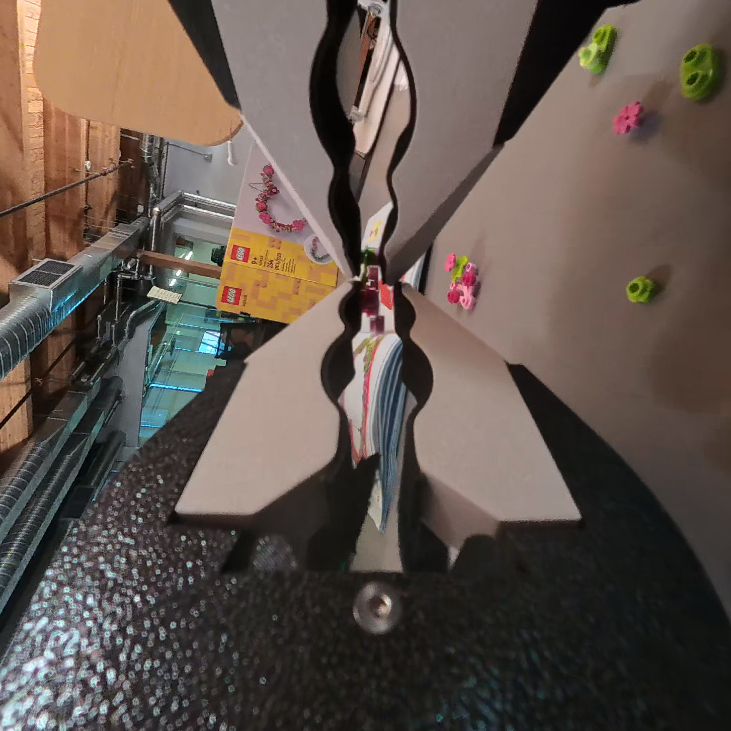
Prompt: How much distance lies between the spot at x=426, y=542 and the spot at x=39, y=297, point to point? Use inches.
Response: Around 186.6 in

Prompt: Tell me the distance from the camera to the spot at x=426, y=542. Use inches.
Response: Around 8.2 in

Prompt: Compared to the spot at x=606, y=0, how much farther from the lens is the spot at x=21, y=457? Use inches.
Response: Around 194.4 in

